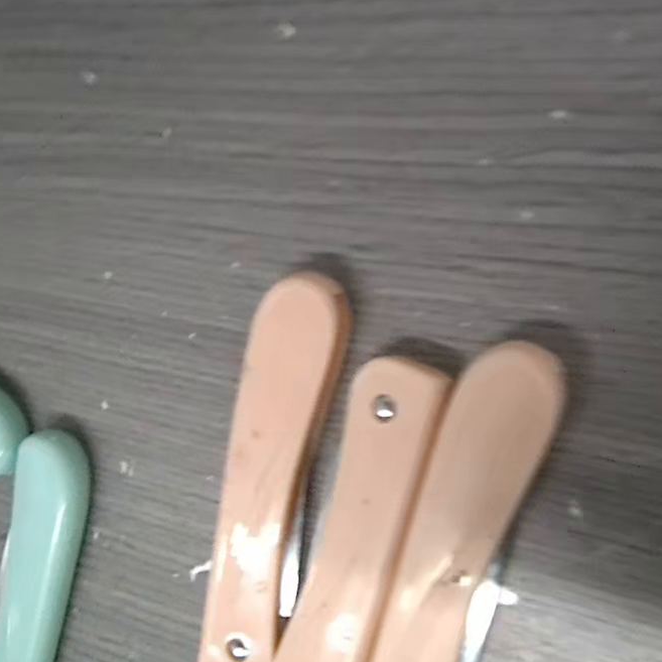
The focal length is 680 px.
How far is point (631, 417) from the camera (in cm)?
13.7
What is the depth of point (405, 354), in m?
0.156
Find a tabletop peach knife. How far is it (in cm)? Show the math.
Location: (504, 403)
Edge pixels: (402, 542), (490, 572)
Apparent size = sqrt((490 - 402)^2 + (572 - 542)^2) = 93 px
Actual size: about 2.0 cm
Depth = focal length * actual size / apparent size = 680 * 2.0 / 93 = 14.6 cm
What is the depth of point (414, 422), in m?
0.147
